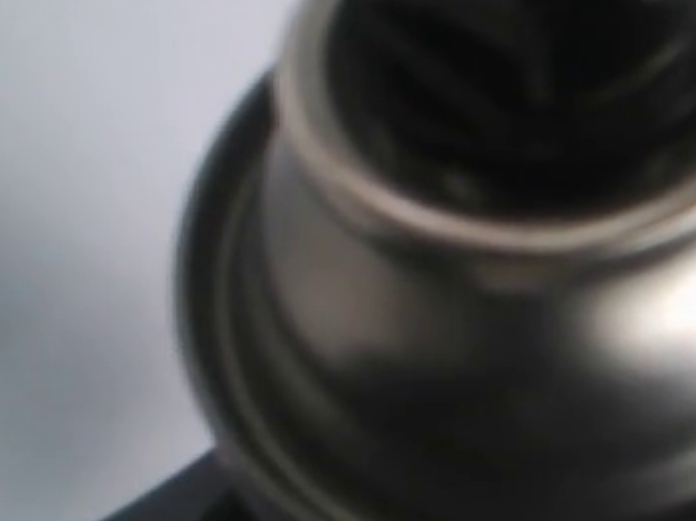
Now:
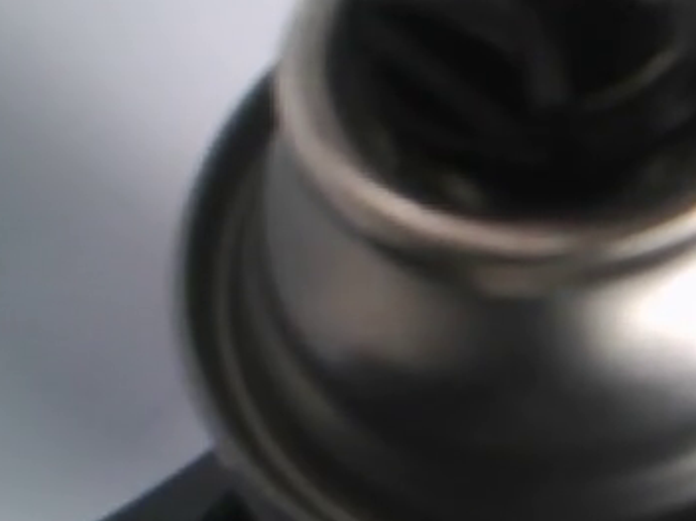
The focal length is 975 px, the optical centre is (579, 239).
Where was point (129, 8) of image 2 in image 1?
out of view
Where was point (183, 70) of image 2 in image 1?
out of view
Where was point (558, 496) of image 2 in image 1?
moved
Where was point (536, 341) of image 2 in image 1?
moved
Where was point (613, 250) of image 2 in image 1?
moved
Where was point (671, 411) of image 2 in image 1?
moved
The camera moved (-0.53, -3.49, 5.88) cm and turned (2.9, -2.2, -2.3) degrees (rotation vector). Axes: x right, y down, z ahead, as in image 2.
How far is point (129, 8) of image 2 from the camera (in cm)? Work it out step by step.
In image 1: out of view, so can't triangulate
Depth ≈ 17.1 cm
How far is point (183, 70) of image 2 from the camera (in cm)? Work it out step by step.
In image 1: out of view, so can't triangulate
Depth ≈ 17.7 cm
